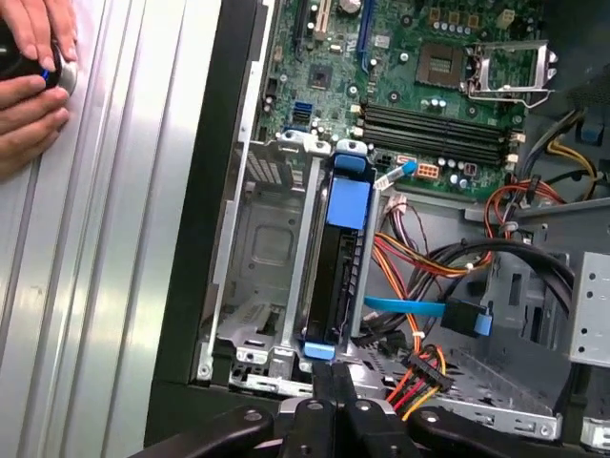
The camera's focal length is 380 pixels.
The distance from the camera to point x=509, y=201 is 352 mm.
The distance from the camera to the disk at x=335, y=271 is 216 mm.
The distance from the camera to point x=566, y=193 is 368 mm.
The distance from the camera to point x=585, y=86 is 305 mm.
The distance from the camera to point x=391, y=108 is 353 mm.
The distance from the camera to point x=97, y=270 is 373 mm.
